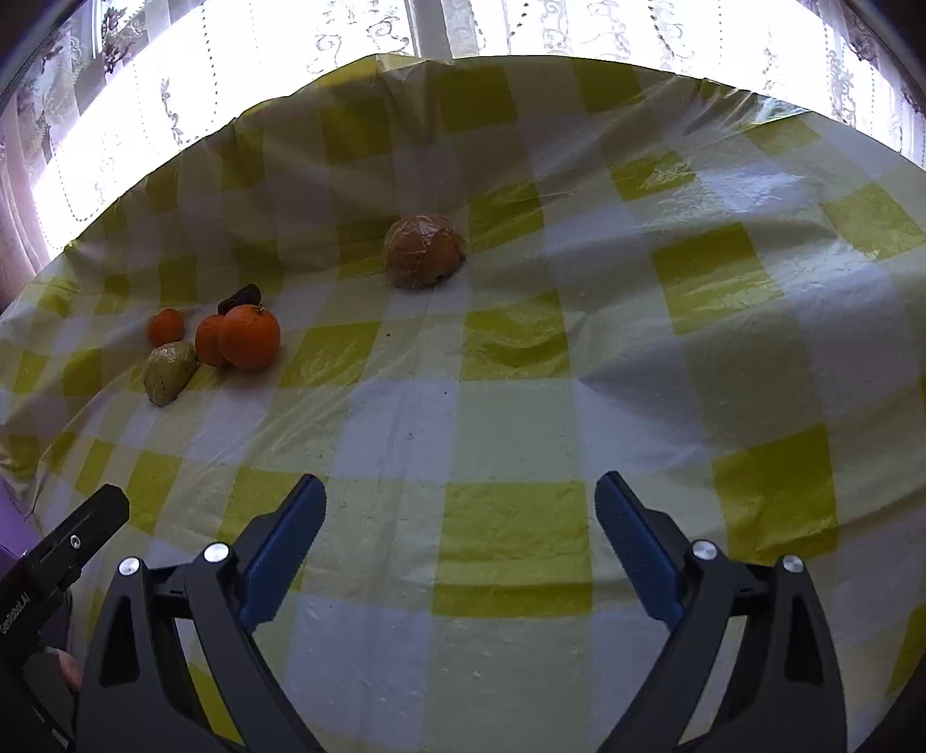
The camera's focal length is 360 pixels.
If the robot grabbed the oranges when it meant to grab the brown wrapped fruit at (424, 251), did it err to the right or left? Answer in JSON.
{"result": "left"}
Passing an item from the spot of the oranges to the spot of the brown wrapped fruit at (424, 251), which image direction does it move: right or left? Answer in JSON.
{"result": "right"}
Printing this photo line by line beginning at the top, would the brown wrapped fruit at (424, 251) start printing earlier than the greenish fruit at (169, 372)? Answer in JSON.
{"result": "yes"}
